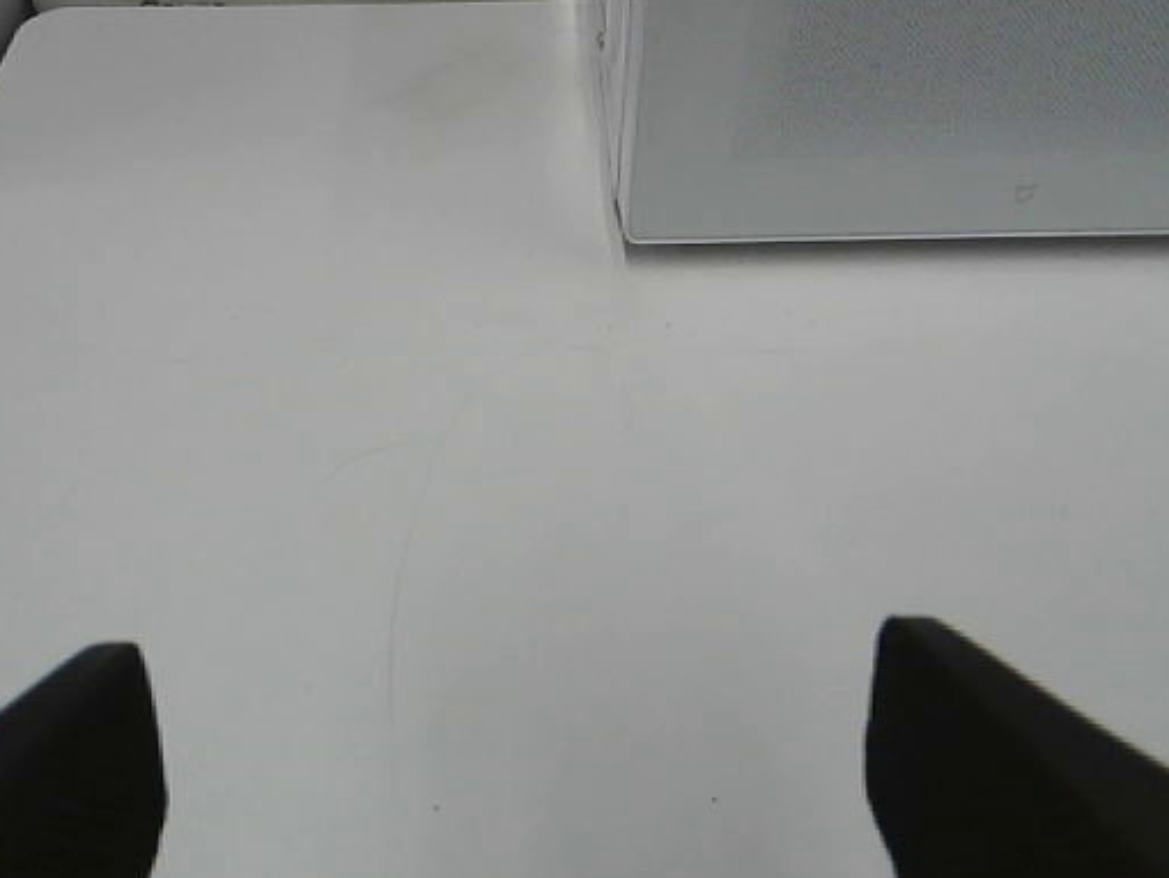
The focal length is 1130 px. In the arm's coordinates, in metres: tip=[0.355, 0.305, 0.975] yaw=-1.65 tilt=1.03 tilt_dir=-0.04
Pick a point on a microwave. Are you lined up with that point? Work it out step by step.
Microwave: pixel (798, 95)
Spot straight below the gripper: below the image
Gap right in the image ≈ 0.111 m
Gap up in the image ≈ 0.354 m
Image right, in the arm's axes = (cos(yaw), sin(yaw)) = (cos(-1.65), sin(-1.65)) = (-0.079, -0.997)
Image up, in the arm's axes = (-sin(yaw), cos(yaw)) = (0.997, -0.079)
Move = gap right × image right + gap up × image up = 0.111 × (-0.079, -0.997) + 0.354 × (0.997, -0.079) = (0.344, -0.139) m
Target = tip + move = (0.355, 0.305) + (0.344, -0.139) = (0.699, 0.166) m
Length of the move = √(0.344² + (-0.139)²) = 0.371 m
Lined up (within 0.02 m)? 0.371 ≥ 0.02, so no
